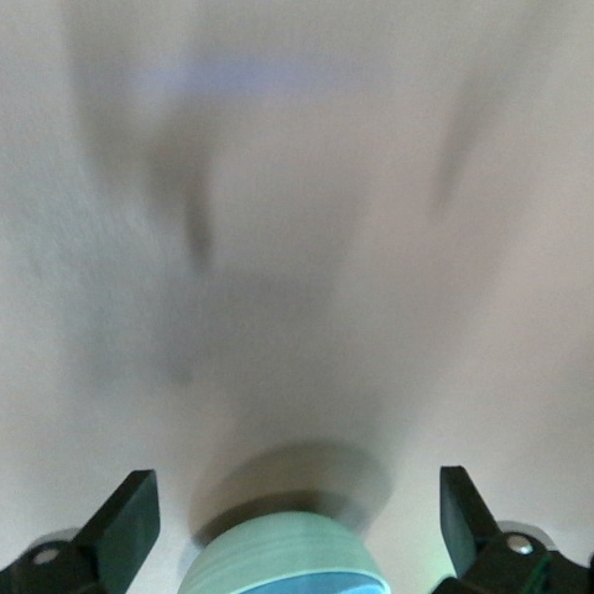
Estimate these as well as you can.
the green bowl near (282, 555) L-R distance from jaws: 1.7 cm left
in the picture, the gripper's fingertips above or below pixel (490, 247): below
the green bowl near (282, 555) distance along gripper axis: 9.1 cm
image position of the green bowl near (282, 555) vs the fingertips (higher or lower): lower
